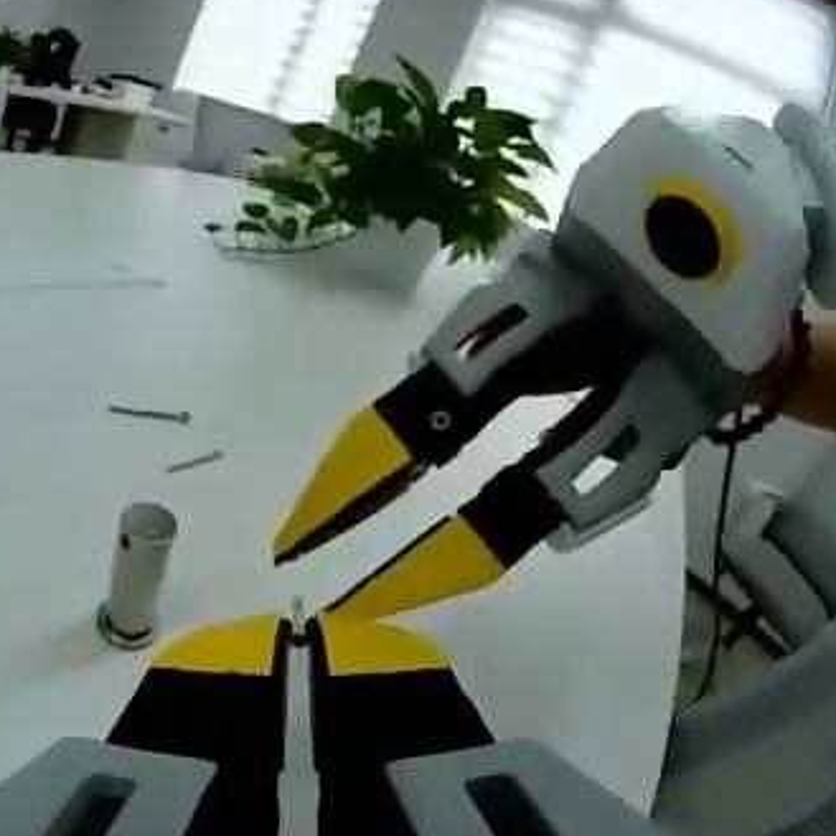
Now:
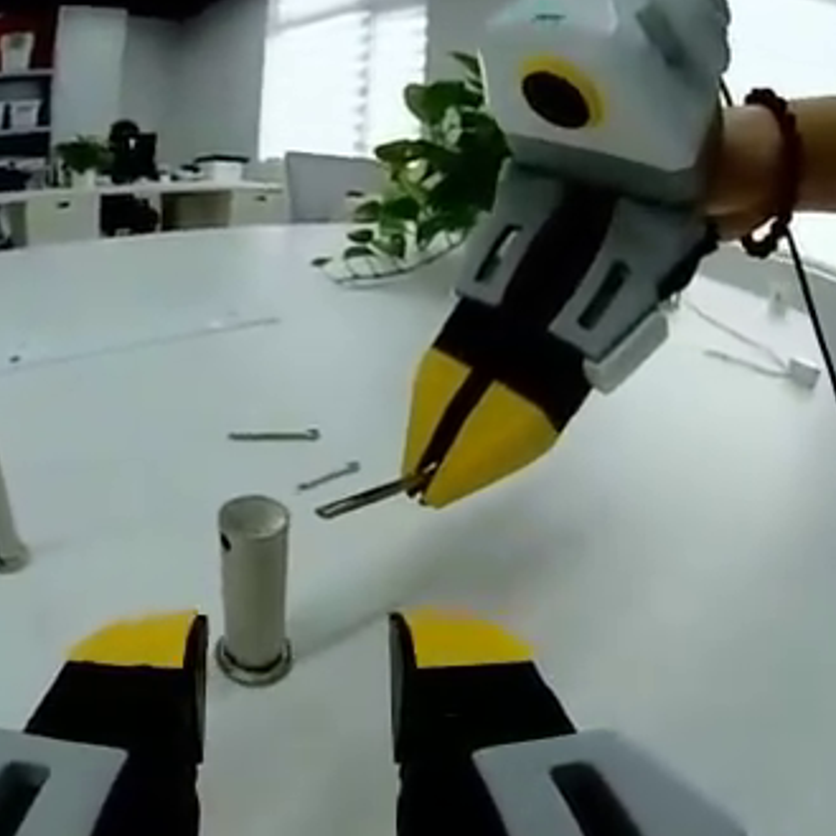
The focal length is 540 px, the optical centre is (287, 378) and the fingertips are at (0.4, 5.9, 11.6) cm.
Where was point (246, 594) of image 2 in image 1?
[133, 582]
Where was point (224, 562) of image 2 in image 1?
[118, 555]
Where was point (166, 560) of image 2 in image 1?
[53, 527]
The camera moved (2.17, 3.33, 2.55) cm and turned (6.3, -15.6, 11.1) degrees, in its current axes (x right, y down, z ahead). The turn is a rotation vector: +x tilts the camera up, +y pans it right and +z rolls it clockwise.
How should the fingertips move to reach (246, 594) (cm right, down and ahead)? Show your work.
In image 1: (133, 582)
Lens distortion: too large to triangulate
Depth ≈ 14.4 cm
Right of the camera ≈ -1.2 cm
Down from the camera ≈ 6.1 cm
Offset = (right, down, depth) - fingertips = (-1.2, 6.1, 14.4) - (0.4, 5.9, 11.6) = (-1.6, 0.2, 2.8) cm
Between the fingers? no
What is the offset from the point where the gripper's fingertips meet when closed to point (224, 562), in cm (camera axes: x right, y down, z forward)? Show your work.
In image 1: (118, 555)
Lens distortion: too large to triangulate
Depth ≈ 14.3 cm
Right of the camera ≈ -1.7 cm
Down from the camera ≈ 5.1 cm
Offset = (right, down, depth) - fingertips = (-1.7, 5.1, 14.3) - (0.4, 5.9, 11.6) = (-2.1, -0.8, 2.7) cm
Between the fingers? no
